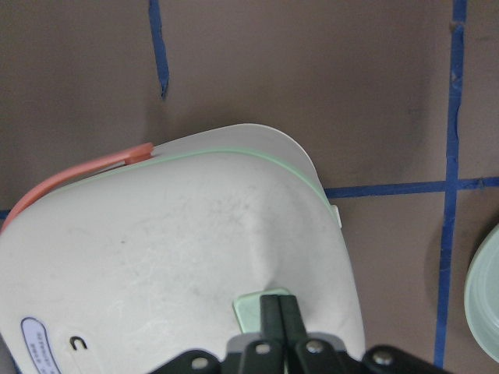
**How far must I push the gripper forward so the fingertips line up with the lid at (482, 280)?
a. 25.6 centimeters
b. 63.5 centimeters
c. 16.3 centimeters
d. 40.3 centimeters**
c

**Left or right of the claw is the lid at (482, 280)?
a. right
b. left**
a

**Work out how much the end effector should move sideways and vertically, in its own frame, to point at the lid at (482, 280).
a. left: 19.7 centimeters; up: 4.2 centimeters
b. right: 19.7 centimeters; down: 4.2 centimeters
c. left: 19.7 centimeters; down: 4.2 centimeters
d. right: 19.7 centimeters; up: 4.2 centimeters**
b

